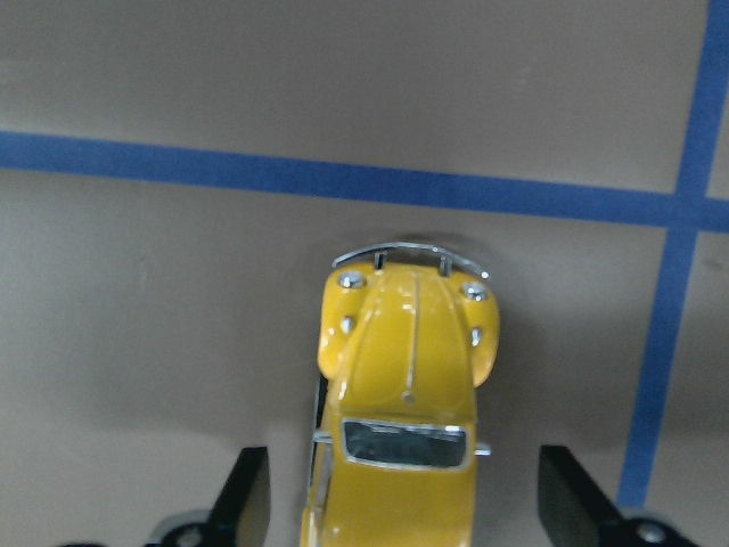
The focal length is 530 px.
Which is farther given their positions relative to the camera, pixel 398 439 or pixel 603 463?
pixel 603 463

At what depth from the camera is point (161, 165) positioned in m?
0.150

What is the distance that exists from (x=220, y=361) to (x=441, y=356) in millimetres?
70

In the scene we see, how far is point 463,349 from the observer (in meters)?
0.136

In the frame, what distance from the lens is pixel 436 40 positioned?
14.8 cm

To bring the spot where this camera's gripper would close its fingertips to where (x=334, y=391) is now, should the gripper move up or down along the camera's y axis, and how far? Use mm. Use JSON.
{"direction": "up", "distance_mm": 27}

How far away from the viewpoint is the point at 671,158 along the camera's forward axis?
15.7cm

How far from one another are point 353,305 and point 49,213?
0.092 meters

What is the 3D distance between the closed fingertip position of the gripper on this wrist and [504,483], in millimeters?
36

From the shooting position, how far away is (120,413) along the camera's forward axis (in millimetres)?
162

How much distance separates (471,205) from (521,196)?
0.015m

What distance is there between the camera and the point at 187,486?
0.550 feet

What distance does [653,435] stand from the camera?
0.172 meters

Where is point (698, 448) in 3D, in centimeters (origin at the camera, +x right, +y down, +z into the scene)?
(10.9, 5.8, 17.4)

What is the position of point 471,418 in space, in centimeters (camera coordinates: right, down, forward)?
(2.6, 3.7, 13.4)

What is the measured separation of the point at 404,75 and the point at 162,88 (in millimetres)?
68

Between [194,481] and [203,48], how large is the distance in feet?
0.428

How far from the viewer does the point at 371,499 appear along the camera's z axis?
0.412 feet

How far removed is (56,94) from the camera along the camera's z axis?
14.5cm

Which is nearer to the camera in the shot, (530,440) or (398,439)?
(398,439)

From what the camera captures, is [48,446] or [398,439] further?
[48,446]

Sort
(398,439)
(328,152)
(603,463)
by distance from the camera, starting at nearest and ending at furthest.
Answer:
(398,439), (328,152), (603,463)

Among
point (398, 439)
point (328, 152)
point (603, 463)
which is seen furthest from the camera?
point (603, 463)

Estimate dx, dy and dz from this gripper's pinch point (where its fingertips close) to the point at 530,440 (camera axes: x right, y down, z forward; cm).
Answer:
(4.0, -0.4, 1.0)

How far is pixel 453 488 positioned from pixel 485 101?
0.105 meters

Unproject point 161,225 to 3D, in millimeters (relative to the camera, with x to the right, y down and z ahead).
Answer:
(-60, -14, 153)

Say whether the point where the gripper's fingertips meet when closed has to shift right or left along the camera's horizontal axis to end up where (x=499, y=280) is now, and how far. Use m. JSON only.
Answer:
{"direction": "right", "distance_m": 0.028}
